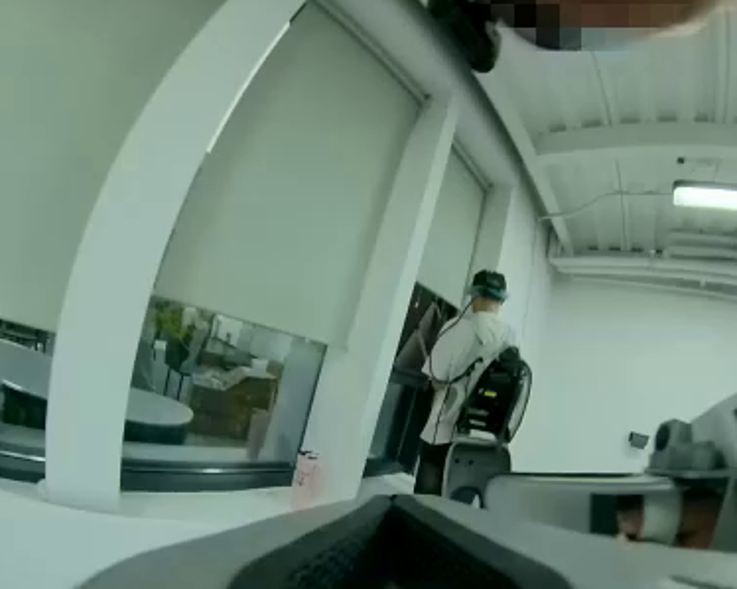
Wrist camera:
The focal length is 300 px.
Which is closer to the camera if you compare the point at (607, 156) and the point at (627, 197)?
The point at (607, 156) sits closer.
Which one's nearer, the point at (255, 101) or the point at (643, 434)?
The point at (255, 101) is closest.
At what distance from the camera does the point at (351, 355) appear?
The point at (351, 355) sits about 1.29 metres away.
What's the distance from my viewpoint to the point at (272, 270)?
1.07 metres or so.
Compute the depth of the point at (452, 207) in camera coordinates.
I'd estimate 1.74 metres.
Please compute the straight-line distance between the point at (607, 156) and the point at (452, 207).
Somewhere around 1.08 metres.
